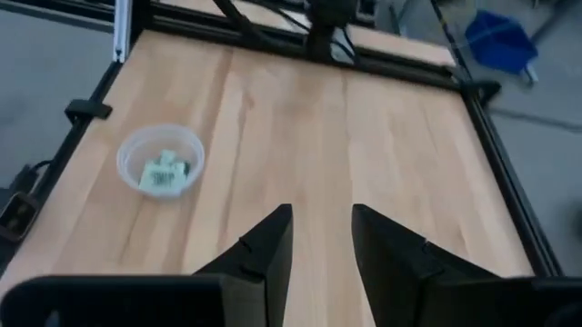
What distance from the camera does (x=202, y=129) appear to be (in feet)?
1.595

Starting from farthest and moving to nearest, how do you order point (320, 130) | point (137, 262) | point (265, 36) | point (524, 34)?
point (524, 34)
point (265, 36)
point (320, 130)
point (137, 262)

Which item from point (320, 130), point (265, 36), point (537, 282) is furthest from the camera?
point (265, 36)

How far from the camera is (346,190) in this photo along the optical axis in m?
0.483

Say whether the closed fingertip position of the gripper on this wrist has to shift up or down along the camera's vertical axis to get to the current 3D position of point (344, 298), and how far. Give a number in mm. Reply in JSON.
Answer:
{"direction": "down", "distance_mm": 158}

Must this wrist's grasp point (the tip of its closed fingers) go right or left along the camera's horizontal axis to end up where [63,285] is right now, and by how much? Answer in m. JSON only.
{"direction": "left", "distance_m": 0.038}

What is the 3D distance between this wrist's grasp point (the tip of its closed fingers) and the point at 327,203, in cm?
35.7

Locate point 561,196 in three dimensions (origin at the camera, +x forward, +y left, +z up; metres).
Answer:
(1.894, -1.744, -0.207)

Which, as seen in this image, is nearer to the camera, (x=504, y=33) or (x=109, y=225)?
(x=109, y=225)

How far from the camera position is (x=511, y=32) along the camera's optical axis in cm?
269.6

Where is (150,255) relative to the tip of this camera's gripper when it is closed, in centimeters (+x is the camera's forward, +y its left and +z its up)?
(25.4, 18.9, -9.4)

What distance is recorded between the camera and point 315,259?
1.337 ft

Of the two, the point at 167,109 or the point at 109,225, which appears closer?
the point at 109,225

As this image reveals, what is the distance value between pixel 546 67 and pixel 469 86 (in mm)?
3155

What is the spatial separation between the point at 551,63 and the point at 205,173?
3919 millimetres

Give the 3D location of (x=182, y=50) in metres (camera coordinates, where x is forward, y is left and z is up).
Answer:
(0.580, 0.221, 0.228)

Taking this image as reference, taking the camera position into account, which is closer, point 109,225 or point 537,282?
point 537,282

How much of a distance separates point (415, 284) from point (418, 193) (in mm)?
494

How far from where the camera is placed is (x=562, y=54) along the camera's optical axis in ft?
10.341

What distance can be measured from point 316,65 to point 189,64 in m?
0.265

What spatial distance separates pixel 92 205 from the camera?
37.9 cm

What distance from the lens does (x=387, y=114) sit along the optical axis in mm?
612

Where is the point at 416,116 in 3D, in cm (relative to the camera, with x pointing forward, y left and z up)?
(63.1, -26.3, 10.4)

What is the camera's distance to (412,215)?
48.5 centimetres

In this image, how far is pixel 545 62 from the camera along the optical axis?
296.9 cm

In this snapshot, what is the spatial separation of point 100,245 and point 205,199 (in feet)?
0.447

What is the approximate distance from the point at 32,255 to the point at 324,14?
22.17 inches
